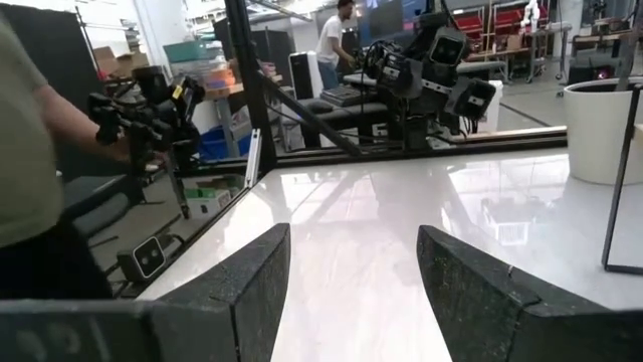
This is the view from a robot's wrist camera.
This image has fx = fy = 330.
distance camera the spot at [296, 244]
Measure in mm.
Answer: 461
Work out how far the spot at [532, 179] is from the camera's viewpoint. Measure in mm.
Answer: 532
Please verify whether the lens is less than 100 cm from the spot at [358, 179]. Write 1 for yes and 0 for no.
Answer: 1
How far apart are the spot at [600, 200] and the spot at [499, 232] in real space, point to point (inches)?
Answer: 6.6
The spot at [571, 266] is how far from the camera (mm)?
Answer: 335
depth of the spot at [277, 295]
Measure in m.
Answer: 0.088
